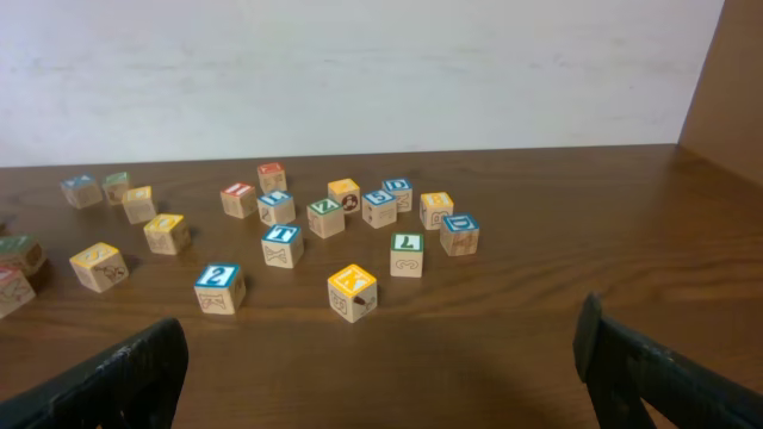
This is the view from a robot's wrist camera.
Operator: what depth is the plain yellow-faced cube seen at <435, 206> at
Robot: 16.5 in
Operator: How much is the width of the block seen at <351, 284>?
Robot: 1.8 in
Operator: is the plain yellow-faced cube seen at <435, 206> over 0.72 in wide
Robot: Yes
Operator: Give me the depth of the block seen at <351, 284>.
Robot: 12.3 in
